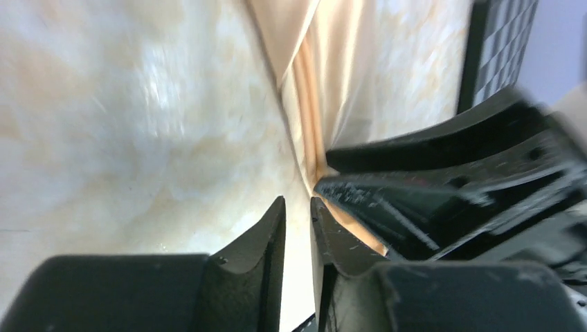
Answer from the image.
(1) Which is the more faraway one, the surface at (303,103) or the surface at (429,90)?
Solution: The surface at (429,90)
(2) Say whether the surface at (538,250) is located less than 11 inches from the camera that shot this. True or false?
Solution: True
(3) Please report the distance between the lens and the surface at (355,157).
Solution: 7.9 inches
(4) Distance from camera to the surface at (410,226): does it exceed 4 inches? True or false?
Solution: True
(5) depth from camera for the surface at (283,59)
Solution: 6.4 inches
